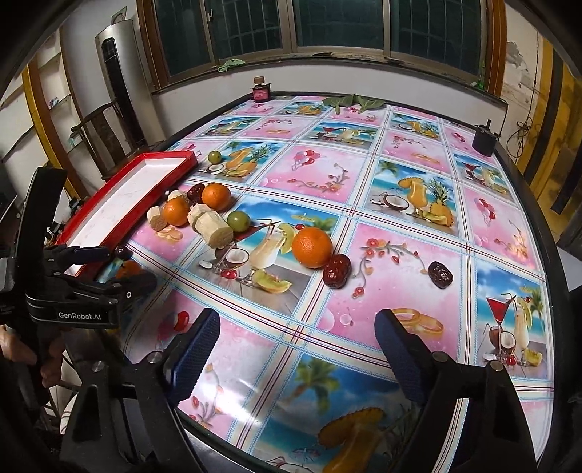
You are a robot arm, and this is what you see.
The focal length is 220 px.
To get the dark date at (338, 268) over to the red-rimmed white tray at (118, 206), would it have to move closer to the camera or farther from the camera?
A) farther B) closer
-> A
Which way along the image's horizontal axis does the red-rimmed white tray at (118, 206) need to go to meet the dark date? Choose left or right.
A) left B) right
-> B
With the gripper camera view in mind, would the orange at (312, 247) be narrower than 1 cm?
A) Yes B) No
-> B
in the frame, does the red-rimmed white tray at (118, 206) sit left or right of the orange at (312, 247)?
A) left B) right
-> A
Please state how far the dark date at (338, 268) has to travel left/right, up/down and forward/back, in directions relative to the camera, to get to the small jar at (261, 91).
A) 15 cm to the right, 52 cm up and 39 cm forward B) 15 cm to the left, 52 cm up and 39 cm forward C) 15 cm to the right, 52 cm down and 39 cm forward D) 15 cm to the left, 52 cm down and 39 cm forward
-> B
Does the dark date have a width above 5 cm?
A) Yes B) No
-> B
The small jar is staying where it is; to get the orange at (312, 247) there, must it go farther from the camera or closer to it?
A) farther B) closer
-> A
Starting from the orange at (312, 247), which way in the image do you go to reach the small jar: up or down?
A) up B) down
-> A
